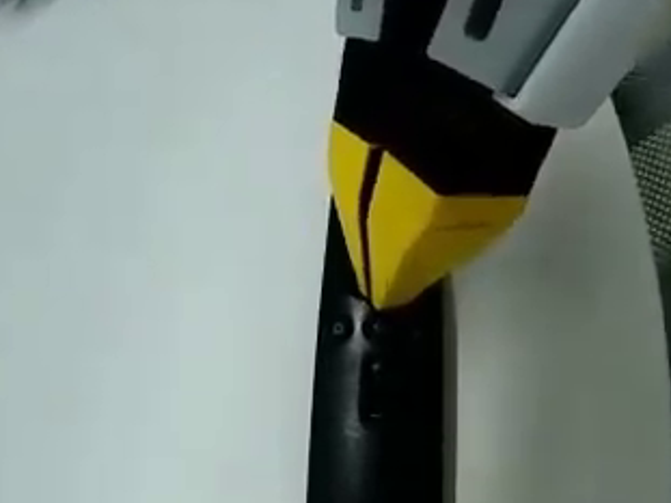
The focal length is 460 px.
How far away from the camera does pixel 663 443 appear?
0.375ft

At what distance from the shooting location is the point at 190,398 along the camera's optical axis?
140mm

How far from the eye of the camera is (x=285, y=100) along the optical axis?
20.2 centimetres

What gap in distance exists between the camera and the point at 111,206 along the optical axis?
182 mm

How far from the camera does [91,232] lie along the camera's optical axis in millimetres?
177

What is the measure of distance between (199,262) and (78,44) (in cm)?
22.4

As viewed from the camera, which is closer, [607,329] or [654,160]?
[607,329]

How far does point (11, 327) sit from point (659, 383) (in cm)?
25.5

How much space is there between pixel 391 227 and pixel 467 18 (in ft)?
0.156

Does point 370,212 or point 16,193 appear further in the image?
point 16,193

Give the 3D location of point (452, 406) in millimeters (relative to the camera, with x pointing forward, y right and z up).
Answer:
(128, 35, -46)

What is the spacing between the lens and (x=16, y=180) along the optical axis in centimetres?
20.1

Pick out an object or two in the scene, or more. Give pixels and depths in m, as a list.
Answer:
- buttons (359, 331): 0.132 m
- white table (52, 374): 0.147 m

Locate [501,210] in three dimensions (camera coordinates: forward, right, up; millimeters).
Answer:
(89, 33, 9)

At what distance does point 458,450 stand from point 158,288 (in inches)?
4.66

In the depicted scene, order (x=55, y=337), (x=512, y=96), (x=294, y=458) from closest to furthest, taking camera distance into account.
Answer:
(x=512, y=96), (x=294, y=458), (x=55, y=337)

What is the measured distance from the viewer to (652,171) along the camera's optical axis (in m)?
0.181

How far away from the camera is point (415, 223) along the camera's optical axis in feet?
0.301
